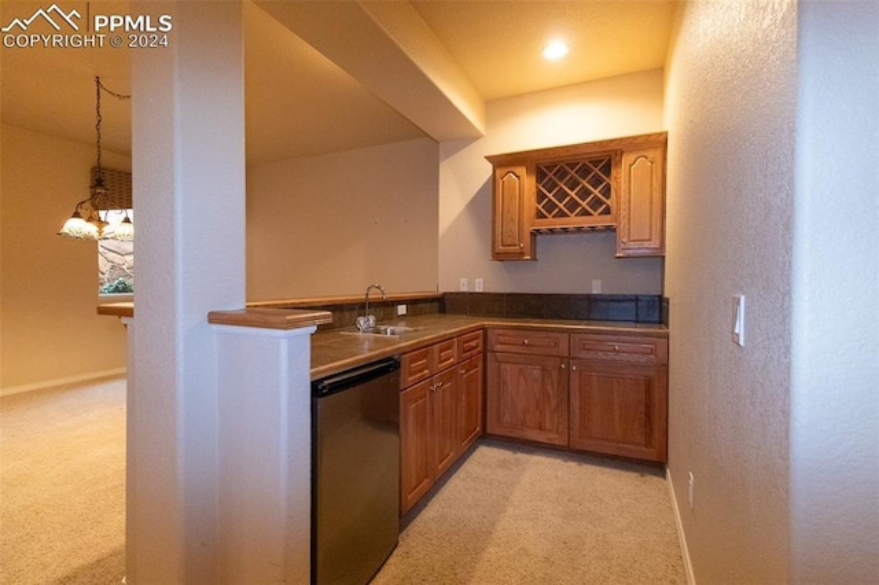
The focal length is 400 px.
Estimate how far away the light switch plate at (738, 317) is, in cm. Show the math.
Opposite edges: (739, 295), (738, 346)
Real size: about 12.4 cm
Apparent size = sqrt((739 - 738)^2 + (346 - 295)^2) = 51 px
Distance = focal length * real size / apparent size = 400 * 12.4 / 51 = 97.3 cm
